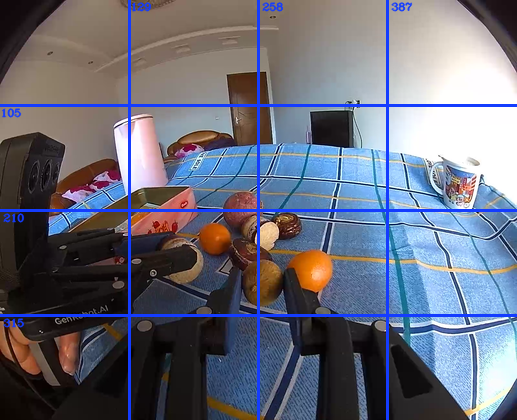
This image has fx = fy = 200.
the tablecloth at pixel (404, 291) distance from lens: 0.131 m
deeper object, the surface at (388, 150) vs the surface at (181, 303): the surface at (388, 150)
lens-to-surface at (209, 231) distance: 0.207 m
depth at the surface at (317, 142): 1.995 m
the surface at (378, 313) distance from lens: 0.122 m
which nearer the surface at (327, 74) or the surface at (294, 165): the surface at (294, 165)
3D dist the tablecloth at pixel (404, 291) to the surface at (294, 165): 0.359 m
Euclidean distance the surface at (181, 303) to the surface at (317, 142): 2.179 m
